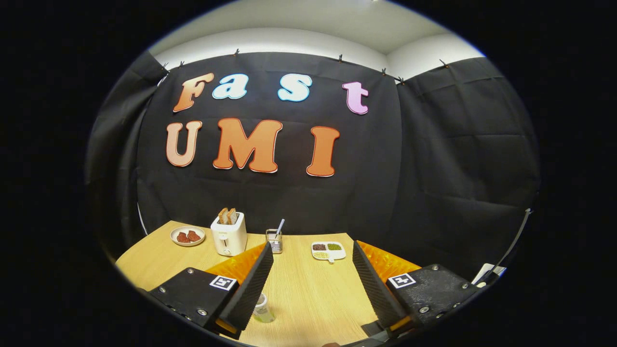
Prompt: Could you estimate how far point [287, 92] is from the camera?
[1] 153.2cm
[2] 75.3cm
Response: 2

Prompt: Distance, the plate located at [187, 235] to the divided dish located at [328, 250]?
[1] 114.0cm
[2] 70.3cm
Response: 2

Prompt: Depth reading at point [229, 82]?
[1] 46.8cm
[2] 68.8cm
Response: 2

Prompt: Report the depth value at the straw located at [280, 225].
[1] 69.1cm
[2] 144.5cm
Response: 1

